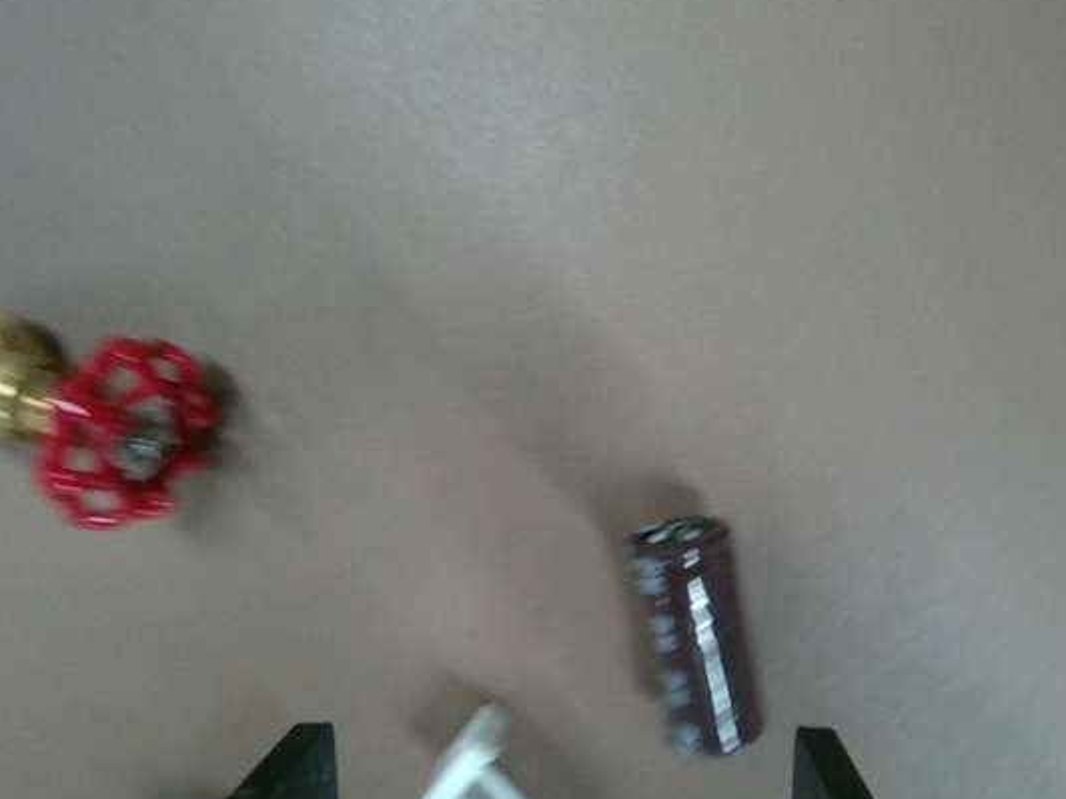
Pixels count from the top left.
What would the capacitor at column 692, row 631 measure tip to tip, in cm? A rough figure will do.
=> about 7 centimeters
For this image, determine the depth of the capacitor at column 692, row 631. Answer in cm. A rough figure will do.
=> about 21 centimeters
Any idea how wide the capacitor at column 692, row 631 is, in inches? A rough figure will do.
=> about 1 inch
